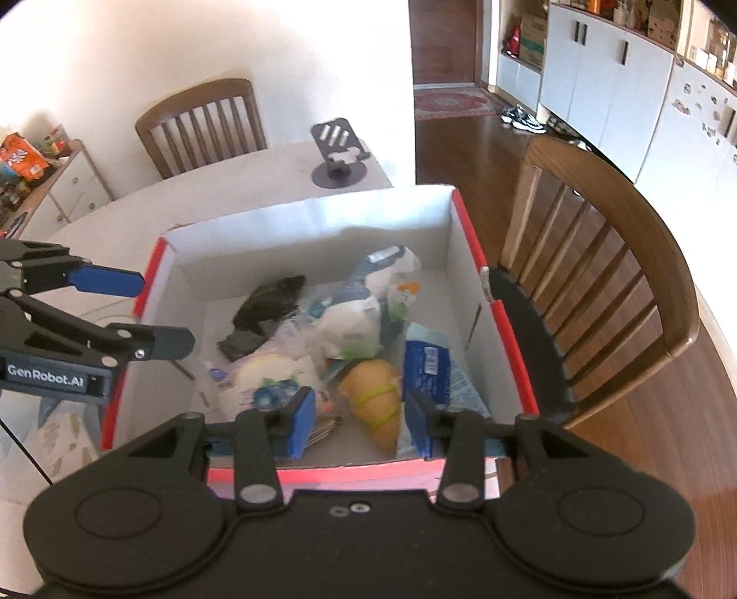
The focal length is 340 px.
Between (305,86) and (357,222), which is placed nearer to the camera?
(357,222)

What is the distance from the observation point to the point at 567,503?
0.049 metres

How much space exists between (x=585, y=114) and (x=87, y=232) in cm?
233.5

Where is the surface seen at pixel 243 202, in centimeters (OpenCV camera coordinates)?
(-19.3, -17.9, 47.6)

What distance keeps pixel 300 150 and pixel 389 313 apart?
410mm

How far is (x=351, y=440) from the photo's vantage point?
0.262 m

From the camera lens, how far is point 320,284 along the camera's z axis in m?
0.356

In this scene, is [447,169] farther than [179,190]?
Yes

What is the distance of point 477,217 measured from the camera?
155.1cm

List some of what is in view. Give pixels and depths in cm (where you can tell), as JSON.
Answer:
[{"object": "wooden chair", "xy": [607, 257]}, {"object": "blue wafer pack", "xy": [425, 366], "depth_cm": 23.1}]

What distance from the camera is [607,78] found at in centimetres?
116.4

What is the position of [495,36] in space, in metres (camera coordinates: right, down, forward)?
(0.982, -2.247, 1.889)

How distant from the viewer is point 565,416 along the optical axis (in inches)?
21.89

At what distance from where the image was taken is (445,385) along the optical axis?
0.793ft

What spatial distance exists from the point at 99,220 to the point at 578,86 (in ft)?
7.653

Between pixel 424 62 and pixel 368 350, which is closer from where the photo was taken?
pixel 368 350

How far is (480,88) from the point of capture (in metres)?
2.430

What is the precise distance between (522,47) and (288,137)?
6.782ft
